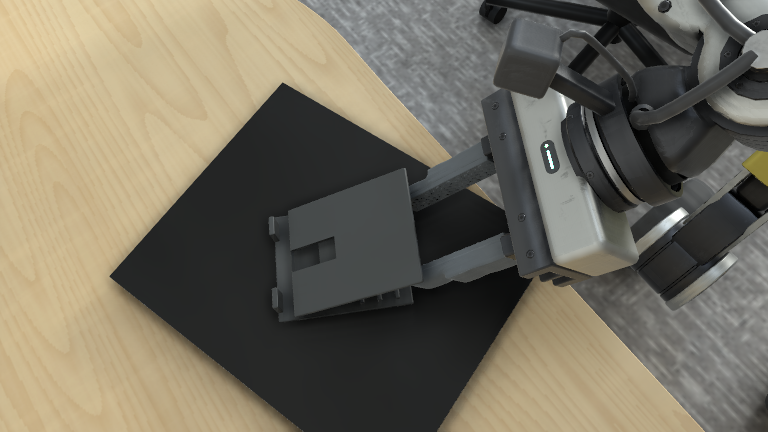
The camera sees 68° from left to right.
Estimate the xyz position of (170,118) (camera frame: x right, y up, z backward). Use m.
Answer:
(-0.179, 0.082, -0.475)

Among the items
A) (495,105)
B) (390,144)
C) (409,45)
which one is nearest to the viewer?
(495,105)

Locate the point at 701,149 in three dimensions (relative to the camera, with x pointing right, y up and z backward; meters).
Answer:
(0.145, 0.030, -0.259)

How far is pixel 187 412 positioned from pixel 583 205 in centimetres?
28.7

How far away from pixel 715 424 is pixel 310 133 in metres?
0.990

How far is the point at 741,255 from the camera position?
1147 millimetres

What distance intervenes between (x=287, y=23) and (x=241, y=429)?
0.340 m

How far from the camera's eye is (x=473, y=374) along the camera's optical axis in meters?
0.375

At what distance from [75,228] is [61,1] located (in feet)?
0.801

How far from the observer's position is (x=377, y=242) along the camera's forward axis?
35.9 centimetres

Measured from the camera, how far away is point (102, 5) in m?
0.532

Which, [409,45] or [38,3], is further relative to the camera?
[409,45]

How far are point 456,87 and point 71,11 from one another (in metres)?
0.959

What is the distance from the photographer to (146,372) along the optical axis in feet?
1.287

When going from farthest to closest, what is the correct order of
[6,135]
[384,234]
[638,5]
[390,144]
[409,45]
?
[409,45], [638,5], [6,135], [390,144], [384,234]

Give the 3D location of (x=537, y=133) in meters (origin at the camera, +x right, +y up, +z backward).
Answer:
(0.082, 0.044, -0.304)

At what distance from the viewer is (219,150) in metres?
0.459

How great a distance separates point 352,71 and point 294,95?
0.057m

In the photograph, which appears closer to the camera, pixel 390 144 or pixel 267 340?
pixel 267 340

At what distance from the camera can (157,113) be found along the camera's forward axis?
1.568 feet

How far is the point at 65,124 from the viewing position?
18.94 inches

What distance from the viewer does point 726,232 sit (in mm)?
647

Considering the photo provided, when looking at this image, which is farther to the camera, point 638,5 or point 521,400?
point 638,5
